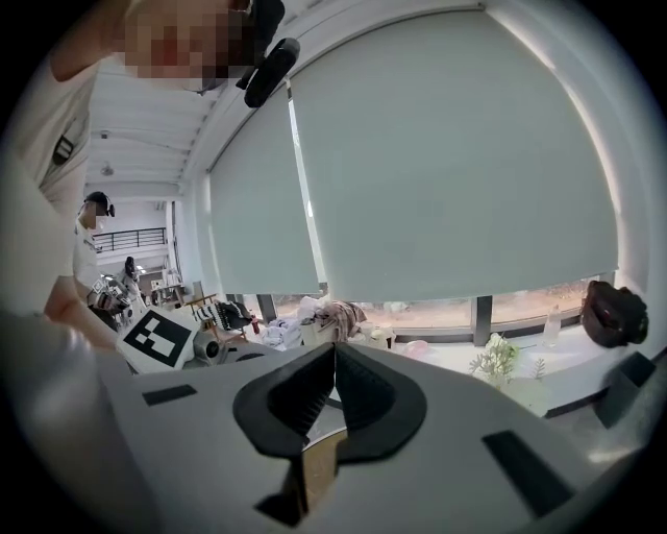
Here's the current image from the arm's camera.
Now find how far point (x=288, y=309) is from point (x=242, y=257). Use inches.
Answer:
27.4 inches
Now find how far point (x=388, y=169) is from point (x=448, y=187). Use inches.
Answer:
11.3 inches
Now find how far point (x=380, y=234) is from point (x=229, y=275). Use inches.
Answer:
69.0 inches
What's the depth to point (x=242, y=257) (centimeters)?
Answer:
142.3 centimeters
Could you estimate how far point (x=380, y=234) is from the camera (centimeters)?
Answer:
73.8 centimeters
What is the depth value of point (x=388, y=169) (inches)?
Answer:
26.1 inches
